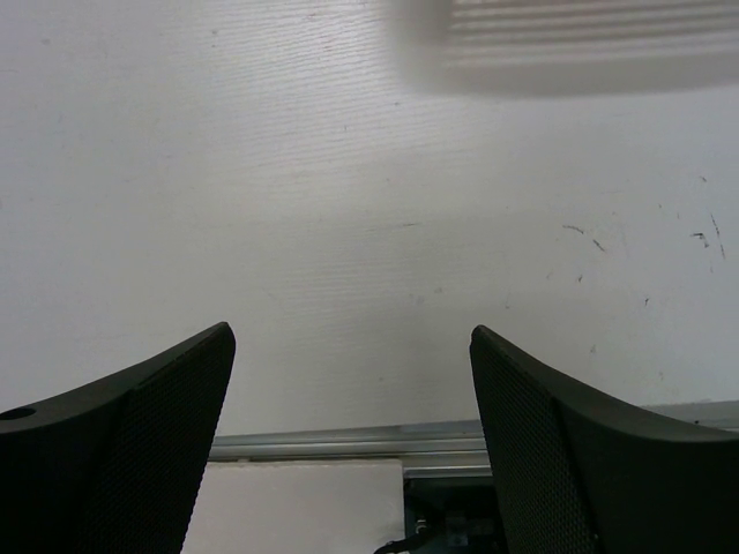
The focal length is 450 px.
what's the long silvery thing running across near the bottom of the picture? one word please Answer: rail
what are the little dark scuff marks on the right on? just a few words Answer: on the white surface
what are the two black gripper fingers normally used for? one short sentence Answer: they're used to grab and hold things.
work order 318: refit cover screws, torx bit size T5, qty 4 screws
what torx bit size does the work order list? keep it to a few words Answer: size T5
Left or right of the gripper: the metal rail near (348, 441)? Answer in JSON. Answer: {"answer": "left"}
